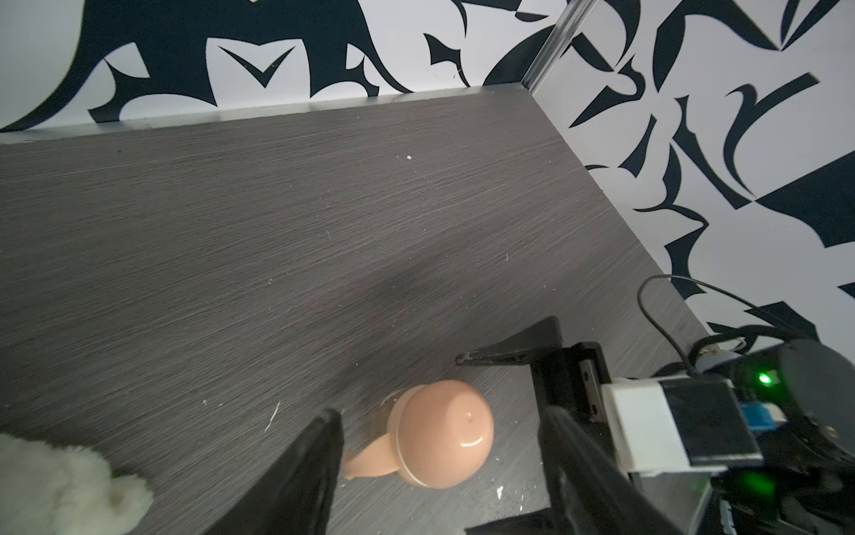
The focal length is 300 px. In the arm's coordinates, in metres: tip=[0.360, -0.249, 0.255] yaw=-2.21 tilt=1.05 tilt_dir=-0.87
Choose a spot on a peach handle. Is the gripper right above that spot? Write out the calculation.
Peach handle: at (369, 458)
Where the gripper would land: (346, 440)
Offset right in the picture ≈ 0.008 m
Offset up in the picture ≈ -0.011 m
Picture right, in the arm's axes = (cos(yaw), sin(yaw)) = (cos(-2.21), sin(-2.21)) = (-0.597, -0.803)
Picture up, in the arm's axes = (-sin(yaw), cos(yaw)) = (0.803, -0.597)
Move = offset right × picture right + offset up × picture up = 0.008 × (-0.597, -0.803) + (-0.011) × (0.803, -0.597) = (-0.014, 0.000) m
New position = tip + move = (0.360, -0.249) + (-0.014, 0.000) = (0.346, -0.249) m
Length of the move = √((-0.014)² + 0.000²) = 0.014 m
Lined up (within 0.02 m)? 0.014 < 0.02, so yes
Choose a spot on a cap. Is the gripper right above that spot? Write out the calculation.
Cap: at (442, 433)
Where the gripper would land: (346, 440)
Offset right in the picture ≈ 0.042 m
Offset up in the picture ≈ 0.002 m
Picture right, in the arm's axes = (cos(yaw), sin(yaw)) = (cos(-2.21), sin(-2.21)) = (-0.597, -0.803)
Picture up, in the arm's axes = (-sin(yaw), cos(yaw)) = (0.803, -0.597)
Move = offset right × picture right + offset up × picture up = 0.042 × (-0.597, -0.803) + 0.002 × (0.803, -0.597) = (-0.023, -0.035) m
New position = tip + move = (0.360, -0.249) + (-0.023, -0.035) = (0.337, -0.284) m
Length of the move = √((-0.023)² + (-0.035)²) = 0.042 m
Lined up (within 0.02 m)? 0.042 ≥ 0.02, so no
